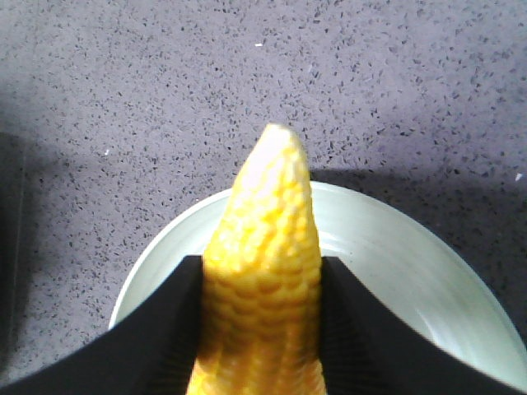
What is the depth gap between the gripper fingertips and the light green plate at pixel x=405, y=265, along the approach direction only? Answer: 4.3cm
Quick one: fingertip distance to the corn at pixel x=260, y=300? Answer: 1.9cm
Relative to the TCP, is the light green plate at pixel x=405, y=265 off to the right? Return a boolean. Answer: true
